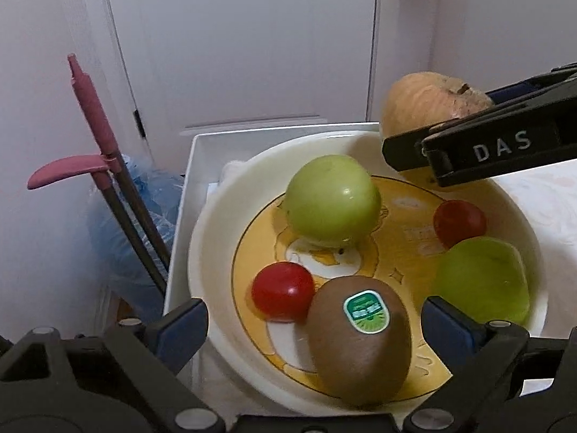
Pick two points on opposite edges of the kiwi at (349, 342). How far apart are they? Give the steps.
Actual span ≈ 4.7 cm
Opposite edges: (309, 349), (411, 332)
Apparent span = √((411 - 309)² + (349 - 332)²) = 103 px
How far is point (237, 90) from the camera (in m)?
1.192
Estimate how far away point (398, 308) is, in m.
0.179
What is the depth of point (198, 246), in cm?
20.9
